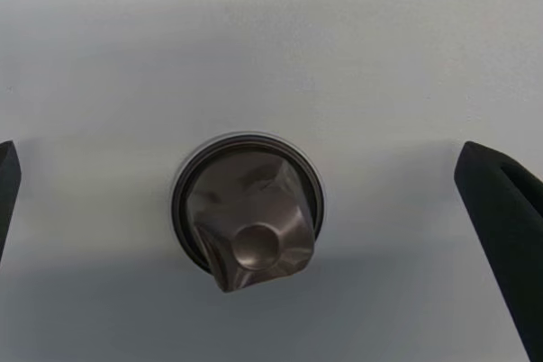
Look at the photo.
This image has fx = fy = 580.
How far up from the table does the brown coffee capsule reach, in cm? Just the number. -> 2.9
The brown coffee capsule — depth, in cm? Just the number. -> 10.9
